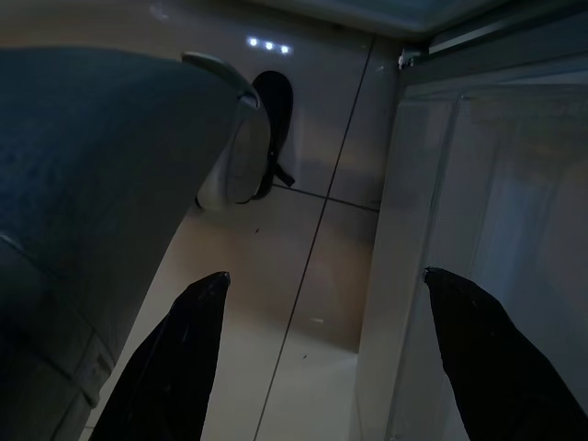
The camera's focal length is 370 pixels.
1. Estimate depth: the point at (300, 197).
Approximately 622 mm.
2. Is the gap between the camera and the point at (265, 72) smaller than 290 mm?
no
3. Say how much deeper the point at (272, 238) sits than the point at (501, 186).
Estimated 351 mm.
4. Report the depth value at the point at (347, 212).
Estimated at 628 mm.
